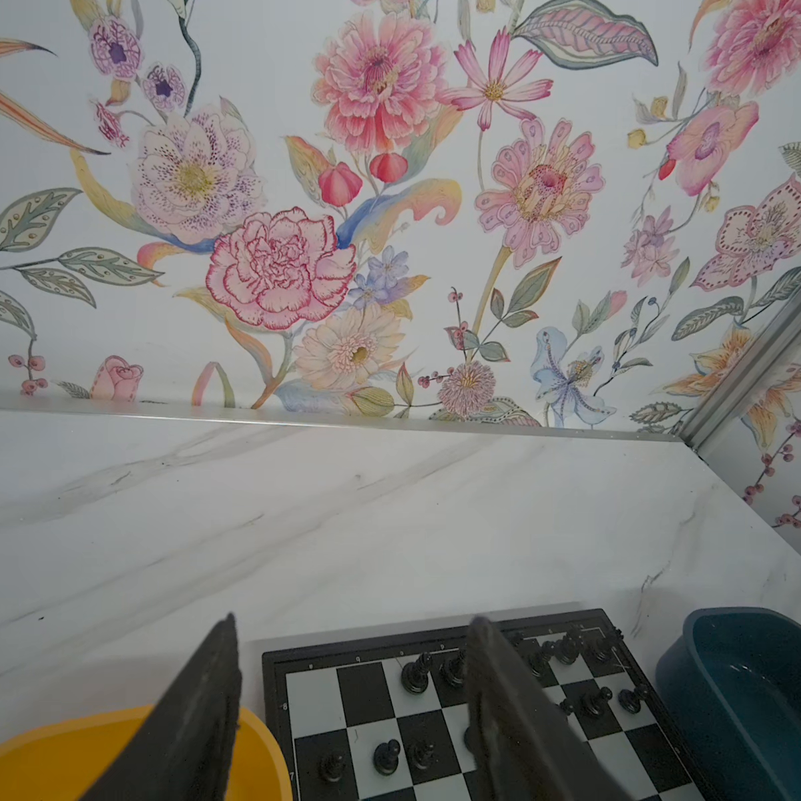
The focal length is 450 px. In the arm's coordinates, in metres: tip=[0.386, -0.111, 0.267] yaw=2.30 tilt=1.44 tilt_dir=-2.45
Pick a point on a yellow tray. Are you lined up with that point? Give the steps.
Yellow tray: at (51, 749)
Where the gripper would land, going straight down: below the image
Gap right in the image ≈ -0.102 m
Gap up in the image ≈ 0.042 m
Image right, in the arm's axes = (cos(yaw), sin(yaw)) = (cos(2.30), sin(2.30)) = (-0.666, 0.746)
Image up, in the arm's axes = (-sin(yaw), cos(yaw)) = (-0.746, -0.666)
Move = gap right * image right + gap up * image up = -0.102 * (-0.666, 0.746) + 0.042 * (-0.746, -0.666) = (0.037, -0.104) m
New position = tip + move = (0.386, -0.111) + (0.037, -0.104) = (0.423, -0.215) m
Length of the move = sqrt(0.037^2 + (-0.104)^2) = 0.110 m
Lined up (within 0.02 m)? 0.110 >= 0.02, so no
